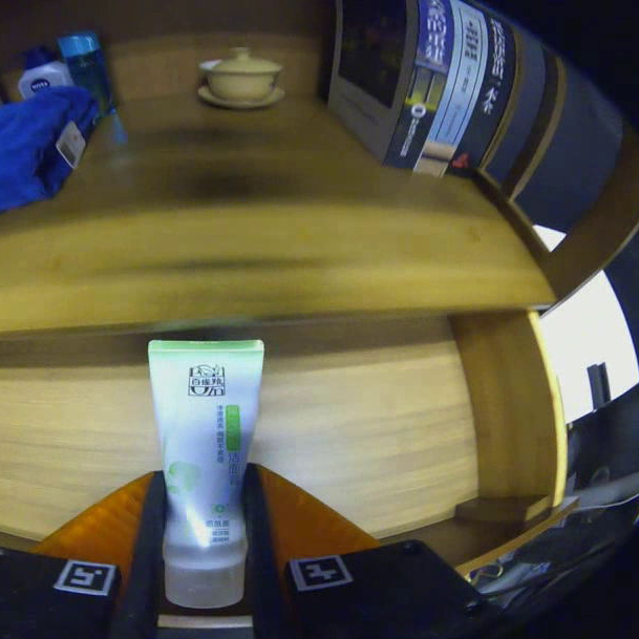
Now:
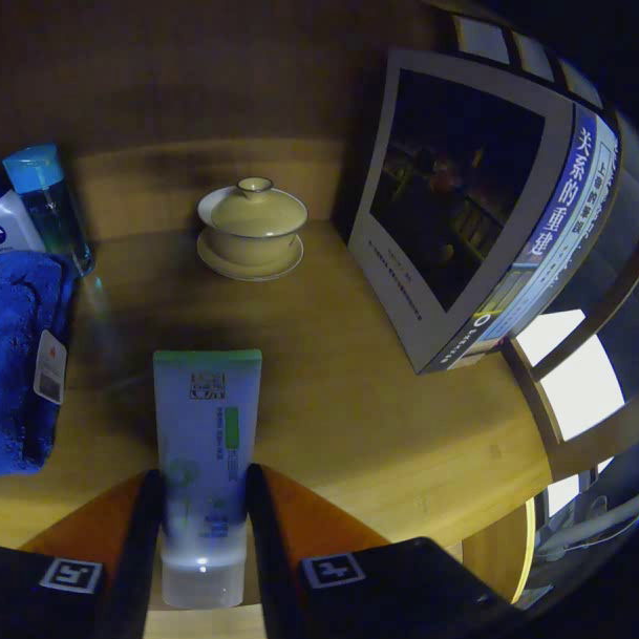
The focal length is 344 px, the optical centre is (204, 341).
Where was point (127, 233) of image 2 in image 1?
[145, 95]
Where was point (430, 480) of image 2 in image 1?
[403, 234]
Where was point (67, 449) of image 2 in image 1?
[70, 200]
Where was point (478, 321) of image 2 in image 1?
[415, 111]
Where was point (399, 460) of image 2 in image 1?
[367, 212]
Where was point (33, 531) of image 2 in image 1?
[18, 262]
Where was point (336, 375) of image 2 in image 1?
[305, 159]
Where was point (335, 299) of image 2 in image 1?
[310, 127]
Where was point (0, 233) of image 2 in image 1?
[45, 85]
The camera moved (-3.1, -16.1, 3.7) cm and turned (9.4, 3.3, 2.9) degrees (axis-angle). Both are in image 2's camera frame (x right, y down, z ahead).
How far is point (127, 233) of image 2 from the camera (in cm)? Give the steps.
Match in image 1: (145, 95)
Lens distortion: too large to triangulate
Depth by eye ~ 32.1 cm
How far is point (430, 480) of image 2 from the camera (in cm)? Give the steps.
Match in image 1: (403, 234)
Lens distortion: too large to triangulate
Depth by eye ~ 17.3 cm
